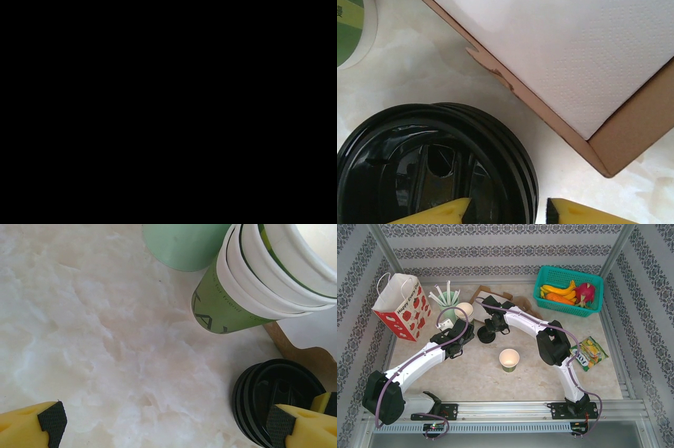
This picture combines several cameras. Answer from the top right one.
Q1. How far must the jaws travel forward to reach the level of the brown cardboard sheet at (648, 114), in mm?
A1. About 10 mm.

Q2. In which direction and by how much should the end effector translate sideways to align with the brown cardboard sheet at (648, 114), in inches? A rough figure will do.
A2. Right by 2 in.

